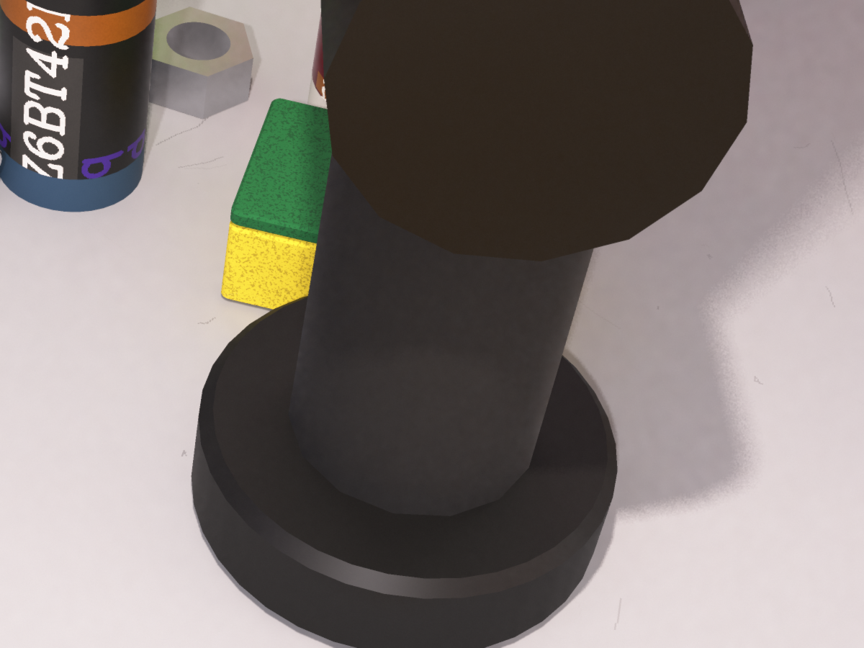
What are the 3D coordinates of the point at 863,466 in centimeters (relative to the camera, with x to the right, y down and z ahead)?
(14.7, 4.9, 66.4)

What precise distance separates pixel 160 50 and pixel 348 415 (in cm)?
23.7

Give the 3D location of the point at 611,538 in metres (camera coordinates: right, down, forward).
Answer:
(0.057, 0.068, 0.621)

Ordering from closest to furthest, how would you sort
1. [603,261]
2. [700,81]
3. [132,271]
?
[700,81], [132,271], [603,261]

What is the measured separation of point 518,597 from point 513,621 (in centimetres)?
1.2

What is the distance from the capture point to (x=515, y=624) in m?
0.576

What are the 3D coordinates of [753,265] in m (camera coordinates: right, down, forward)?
(0.121, -0.022, 0.732)

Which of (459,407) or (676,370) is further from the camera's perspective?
(676,370)

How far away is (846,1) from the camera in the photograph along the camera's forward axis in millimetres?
878

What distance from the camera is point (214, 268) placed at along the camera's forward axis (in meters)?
0.682

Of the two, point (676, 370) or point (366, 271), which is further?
point (676, 370)

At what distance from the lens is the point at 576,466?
0.593 m

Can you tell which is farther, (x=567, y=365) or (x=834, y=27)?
(x=834, y=27)

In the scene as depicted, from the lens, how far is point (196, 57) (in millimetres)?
762

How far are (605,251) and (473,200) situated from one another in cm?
26.4

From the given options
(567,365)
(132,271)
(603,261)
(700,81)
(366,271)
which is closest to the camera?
(700,81)

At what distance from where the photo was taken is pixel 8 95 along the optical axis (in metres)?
0.667

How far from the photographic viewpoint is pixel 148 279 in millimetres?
672

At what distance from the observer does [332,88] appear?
43.9 cm

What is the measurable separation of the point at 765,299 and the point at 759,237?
35 millimetres

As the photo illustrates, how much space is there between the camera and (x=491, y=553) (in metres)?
0.562

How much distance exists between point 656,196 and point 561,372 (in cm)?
16.1
